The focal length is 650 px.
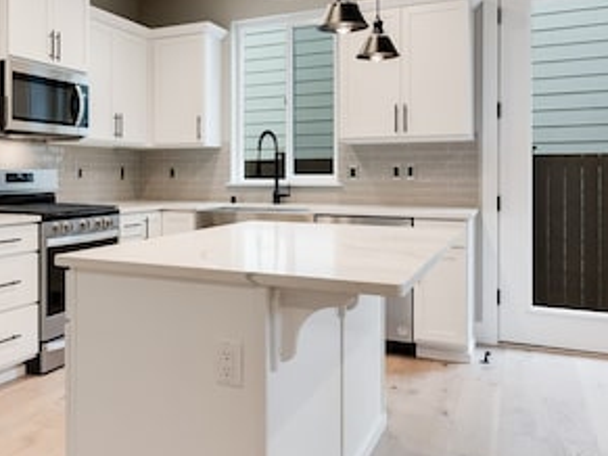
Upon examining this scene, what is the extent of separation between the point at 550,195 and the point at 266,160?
2055 mm

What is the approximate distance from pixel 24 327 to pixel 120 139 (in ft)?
5.98

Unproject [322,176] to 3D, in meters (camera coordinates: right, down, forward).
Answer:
(0.12, -0.41, 5.18)

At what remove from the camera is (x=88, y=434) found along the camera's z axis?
1.82 m

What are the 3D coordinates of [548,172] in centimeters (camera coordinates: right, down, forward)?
(156, -38, 462)

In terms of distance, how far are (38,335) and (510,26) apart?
11.9ft

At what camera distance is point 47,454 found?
2.56 metres

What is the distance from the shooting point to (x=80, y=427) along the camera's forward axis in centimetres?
183

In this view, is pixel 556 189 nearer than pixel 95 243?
No

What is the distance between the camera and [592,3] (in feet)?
14.7

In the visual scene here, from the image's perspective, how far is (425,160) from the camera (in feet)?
15.9

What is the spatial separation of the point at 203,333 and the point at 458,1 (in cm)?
346

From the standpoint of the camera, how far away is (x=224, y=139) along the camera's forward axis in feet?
17.5

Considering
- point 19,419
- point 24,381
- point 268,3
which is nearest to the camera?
point 19,419

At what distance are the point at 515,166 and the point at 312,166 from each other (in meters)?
1.44

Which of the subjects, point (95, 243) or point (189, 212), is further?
point (189, 212)

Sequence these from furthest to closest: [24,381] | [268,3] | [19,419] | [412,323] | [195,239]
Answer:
1. [268,3]
2. [412,323]
3. [24,381]
4. [19,419]
5. [195,239]

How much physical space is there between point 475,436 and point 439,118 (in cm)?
215

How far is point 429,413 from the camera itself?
3.35m

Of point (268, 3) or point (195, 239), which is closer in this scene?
point (195, 239)

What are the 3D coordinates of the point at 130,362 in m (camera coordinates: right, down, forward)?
(-0.48, 0.37, 1.75)

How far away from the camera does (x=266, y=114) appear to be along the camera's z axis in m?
5.33

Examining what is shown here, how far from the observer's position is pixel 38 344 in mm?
3501
